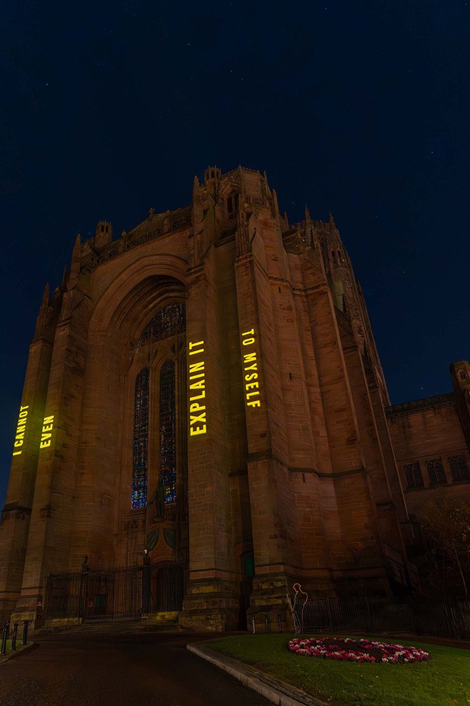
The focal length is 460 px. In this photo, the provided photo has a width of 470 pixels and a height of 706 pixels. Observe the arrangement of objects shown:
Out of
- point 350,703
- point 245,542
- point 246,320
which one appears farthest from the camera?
point 246,320

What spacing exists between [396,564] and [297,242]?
22248mm

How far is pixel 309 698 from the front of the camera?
6357 mm

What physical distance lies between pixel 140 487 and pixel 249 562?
1201cm

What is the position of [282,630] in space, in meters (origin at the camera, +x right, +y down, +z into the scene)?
(1.90, 11.04, 17.32)

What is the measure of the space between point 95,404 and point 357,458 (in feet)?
58.5

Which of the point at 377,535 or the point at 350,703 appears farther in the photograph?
the point at 377,535

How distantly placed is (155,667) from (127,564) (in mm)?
20202

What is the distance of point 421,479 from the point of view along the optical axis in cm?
3763

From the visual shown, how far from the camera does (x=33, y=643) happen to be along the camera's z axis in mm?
15952

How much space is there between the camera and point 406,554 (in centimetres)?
2926

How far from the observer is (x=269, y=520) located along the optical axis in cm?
2016

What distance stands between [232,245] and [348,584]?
21.5 meters

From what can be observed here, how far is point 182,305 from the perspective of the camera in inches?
1458

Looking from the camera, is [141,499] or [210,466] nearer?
[210,466]

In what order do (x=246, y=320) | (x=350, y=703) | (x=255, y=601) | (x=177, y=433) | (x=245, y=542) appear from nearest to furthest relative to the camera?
(x=350, y=703) < (x=255, y=601) < (x=245, y=542) < (x=246, y=320) < (x=177, y=433)

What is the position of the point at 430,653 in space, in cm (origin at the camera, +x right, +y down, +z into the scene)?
(440, 677, 992)

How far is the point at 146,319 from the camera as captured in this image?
3795 centimetres

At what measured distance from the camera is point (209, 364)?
2533 cm

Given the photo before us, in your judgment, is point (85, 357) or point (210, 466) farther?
point (85, 357)

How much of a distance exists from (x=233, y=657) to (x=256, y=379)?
1477 cm

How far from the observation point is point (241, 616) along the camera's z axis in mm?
19738

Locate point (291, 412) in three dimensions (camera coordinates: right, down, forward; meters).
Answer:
(3.16, 3.39, 25.70)
